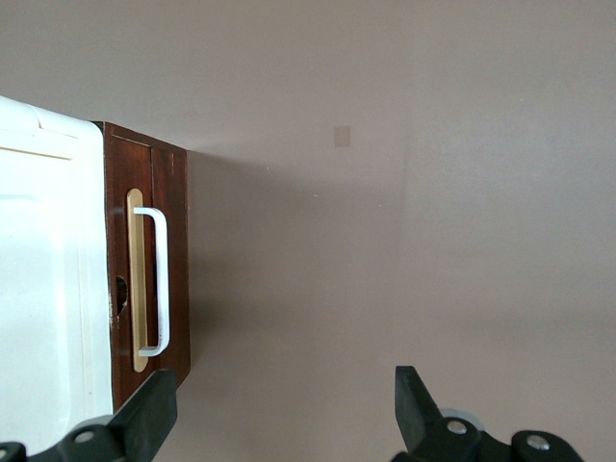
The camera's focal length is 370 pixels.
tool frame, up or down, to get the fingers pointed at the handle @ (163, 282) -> down
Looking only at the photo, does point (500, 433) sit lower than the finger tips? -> yes
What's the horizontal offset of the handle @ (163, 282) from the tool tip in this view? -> left: 16.3 cm
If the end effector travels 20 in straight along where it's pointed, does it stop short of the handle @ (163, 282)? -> no
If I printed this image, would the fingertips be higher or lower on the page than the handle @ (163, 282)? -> lower
